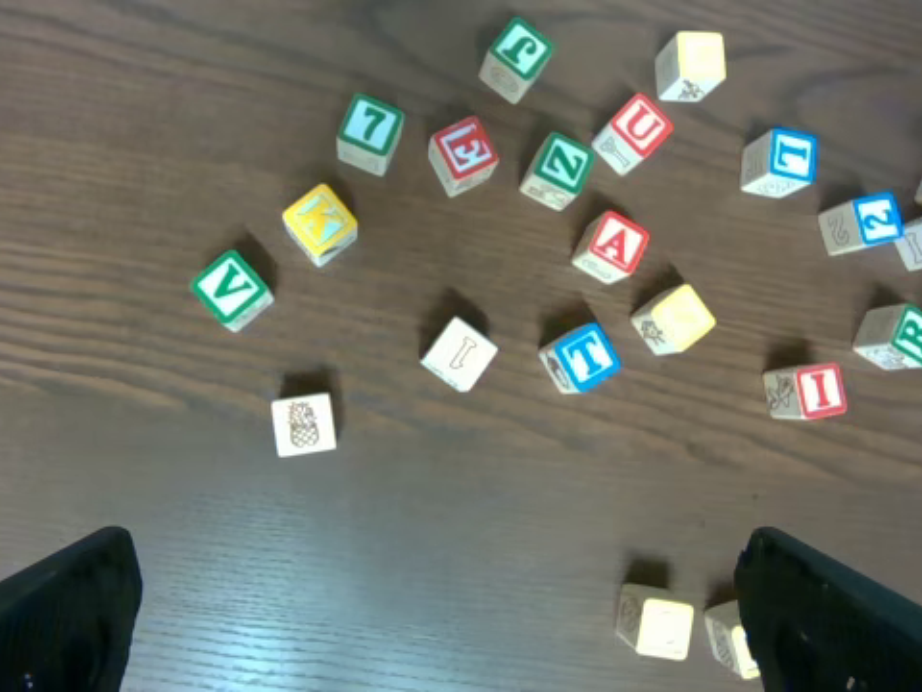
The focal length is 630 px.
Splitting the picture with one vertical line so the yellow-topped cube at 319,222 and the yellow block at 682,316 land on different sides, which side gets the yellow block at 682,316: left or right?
right

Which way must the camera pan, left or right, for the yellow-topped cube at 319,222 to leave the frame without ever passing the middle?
right

